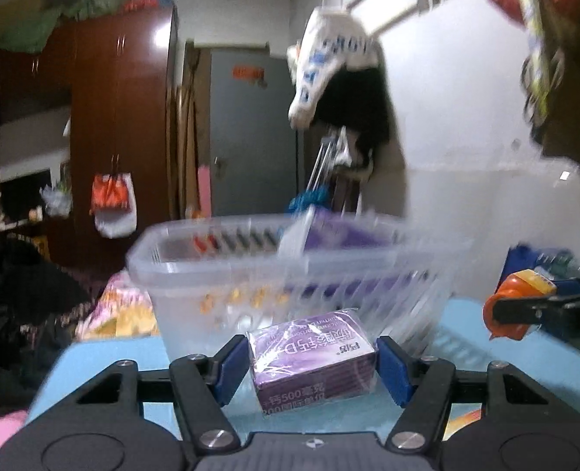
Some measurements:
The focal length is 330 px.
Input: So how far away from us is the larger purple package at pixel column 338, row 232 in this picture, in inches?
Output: 11.7 in
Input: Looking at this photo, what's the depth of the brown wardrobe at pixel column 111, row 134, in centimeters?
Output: 202.1 cm
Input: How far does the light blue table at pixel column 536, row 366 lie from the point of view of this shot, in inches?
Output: 10.2 in
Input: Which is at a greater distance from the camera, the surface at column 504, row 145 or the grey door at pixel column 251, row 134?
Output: the grey door at pixel column 251, row 134
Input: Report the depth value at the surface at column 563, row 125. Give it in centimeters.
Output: 41.5 cm
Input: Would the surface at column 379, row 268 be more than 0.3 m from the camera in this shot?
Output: nope
